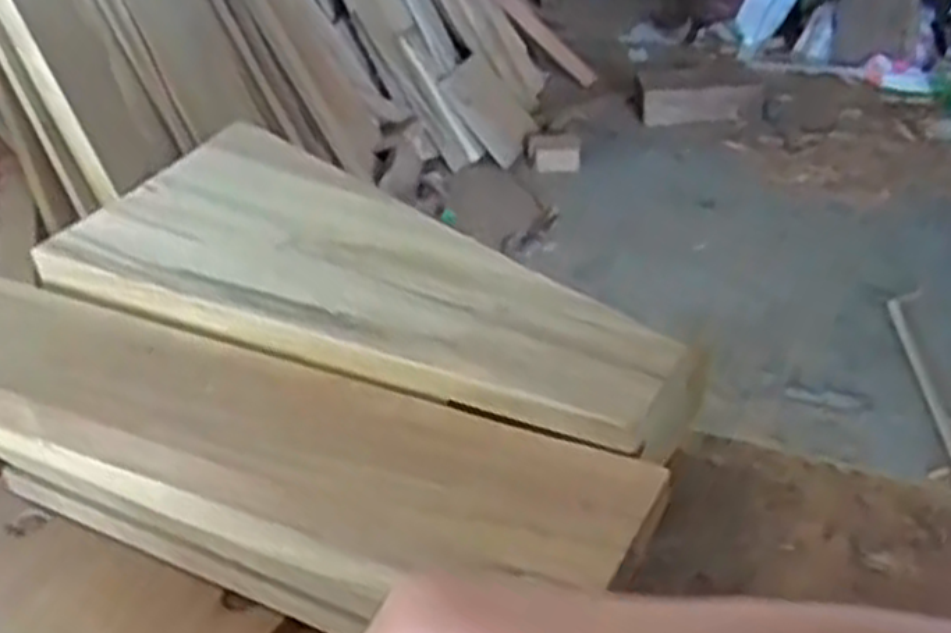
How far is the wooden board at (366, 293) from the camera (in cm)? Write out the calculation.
Opposite edges: (69, 225), (700, 407)
Physical size ≈ 30.5 cm
Apparent size = √((700 − 69)² + (407 − 225)²) = 657 px
Focal length ≈ 1090 px
Depth = focal length × physical size / apparent size = 1090 × 30.5 / 657 = 50.6 cm
